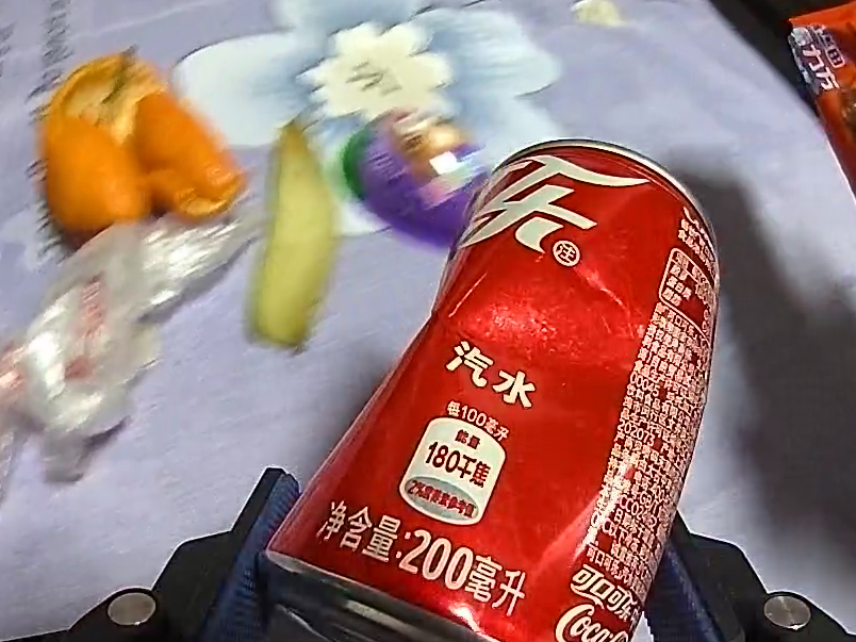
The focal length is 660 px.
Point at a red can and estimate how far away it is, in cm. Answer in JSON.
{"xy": [476, 540], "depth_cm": 7.3}
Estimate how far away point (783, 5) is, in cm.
68.0
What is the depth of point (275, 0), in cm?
27.5
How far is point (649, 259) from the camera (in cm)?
10.4
